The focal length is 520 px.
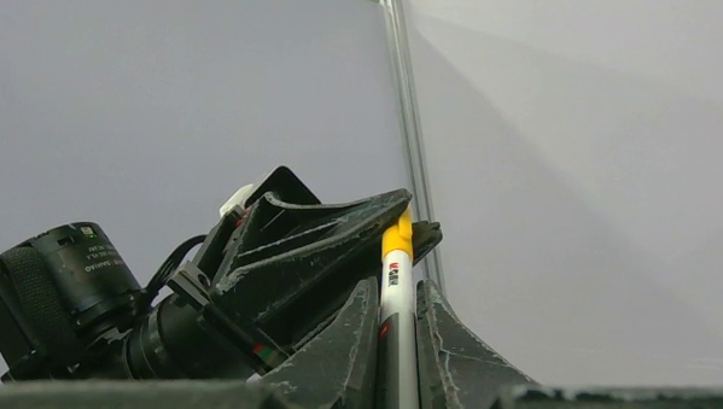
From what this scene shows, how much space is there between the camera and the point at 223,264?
22.3cm

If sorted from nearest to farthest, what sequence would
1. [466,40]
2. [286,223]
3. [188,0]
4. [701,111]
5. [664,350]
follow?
[286,223] < [701,111] < [664,350] < [188,0] < [466,40]

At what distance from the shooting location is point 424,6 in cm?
102.2

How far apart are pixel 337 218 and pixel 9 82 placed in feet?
2.125

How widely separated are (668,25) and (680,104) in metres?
0.107

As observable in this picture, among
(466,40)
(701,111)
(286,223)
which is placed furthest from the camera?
(466,40)

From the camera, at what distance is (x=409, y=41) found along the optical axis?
1.059m

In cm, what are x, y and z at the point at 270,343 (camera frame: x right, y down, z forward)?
(-3.6, 5.7, 21.3)

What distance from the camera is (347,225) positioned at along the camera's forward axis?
0.203m

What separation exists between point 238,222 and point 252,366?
76 mm

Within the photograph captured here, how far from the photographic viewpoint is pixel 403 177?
1037mm

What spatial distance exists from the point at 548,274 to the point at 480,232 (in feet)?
0.504

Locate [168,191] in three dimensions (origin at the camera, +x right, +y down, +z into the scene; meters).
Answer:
(-0.272, -0.018, 0.765)

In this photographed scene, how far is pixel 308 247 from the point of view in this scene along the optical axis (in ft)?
0.665

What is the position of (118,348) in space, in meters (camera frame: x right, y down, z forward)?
(-0.121, 0.073, 0.269)

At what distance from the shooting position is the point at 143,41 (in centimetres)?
78.4

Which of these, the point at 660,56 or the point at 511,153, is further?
the point at 511,153

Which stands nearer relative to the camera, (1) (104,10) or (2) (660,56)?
(2) (660,56)

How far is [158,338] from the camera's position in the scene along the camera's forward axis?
0.815ft

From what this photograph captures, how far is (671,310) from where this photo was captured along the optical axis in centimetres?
69.5

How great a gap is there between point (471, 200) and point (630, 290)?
324 millimetres

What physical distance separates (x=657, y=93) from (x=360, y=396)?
2.500 feet
